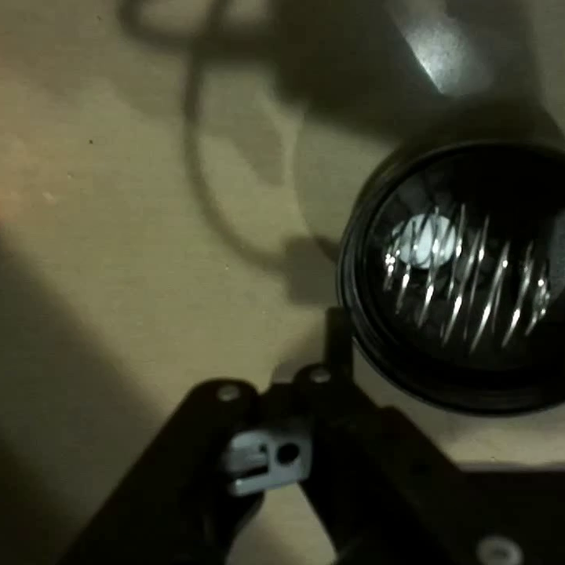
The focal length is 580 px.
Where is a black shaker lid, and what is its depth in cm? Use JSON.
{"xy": [493, 396], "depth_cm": 19.9}
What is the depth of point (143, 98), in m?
0.229
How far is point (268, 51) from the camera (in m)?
0.210
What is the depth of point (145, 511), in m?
0.084
